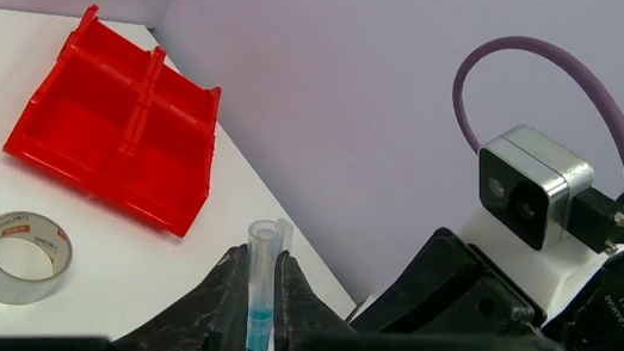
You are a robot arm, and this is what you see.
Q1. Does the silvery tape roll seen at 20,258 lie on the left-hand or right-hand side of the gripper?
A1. left

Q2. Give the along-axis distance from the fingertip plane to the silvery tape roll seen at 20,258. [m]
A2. 0.190 m

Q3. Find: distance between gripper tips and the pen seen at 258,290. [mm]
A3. 10 mm

